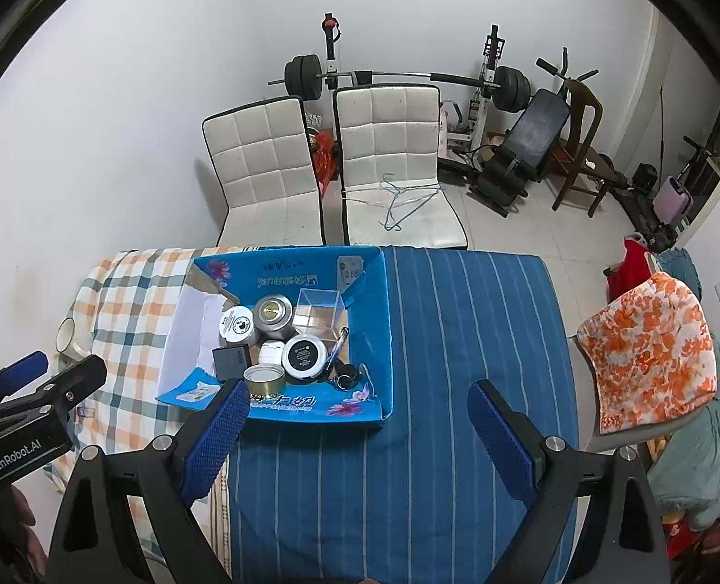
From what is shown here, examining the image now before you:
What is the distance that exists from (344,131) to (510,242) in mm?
1101

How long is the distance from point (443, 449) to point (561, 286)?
138.3cm

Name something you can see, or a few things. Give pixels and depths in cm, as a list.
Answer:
- blue striped cloth (455,358): 44.6 cm
- pen (338,347): 43.3 cm

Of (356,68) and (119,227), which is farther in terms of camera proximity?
(356,68)

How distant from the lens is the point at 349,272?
457 mm

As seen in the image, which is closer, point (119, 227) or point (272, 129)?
point (119, 227)

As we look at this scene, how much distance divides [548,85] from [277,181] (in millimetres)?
2075

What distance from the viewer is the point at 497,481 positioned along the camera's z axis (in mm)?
337

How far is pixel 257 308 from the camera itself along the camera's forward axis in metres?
0.453

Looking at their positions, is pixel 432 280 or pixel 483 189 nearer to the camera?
pixel 432 280

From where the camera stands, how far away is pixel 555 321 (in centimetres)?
46.8

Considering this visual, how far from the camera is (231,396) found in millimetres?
96

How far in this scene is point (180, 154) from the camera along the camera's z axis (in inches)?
35.99

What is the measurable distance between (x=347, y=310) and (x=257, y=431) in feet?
0.824

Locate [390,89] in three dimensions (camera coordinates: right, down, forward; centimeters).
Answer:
(11.0, -71.4, 84.0)

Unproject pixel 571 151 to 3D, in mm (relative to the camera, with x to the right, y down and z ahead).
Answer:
(1381, -932, 1359)

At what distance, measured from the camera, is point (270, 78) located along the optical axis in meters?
1.511

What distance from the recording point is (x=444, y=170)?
1.816m
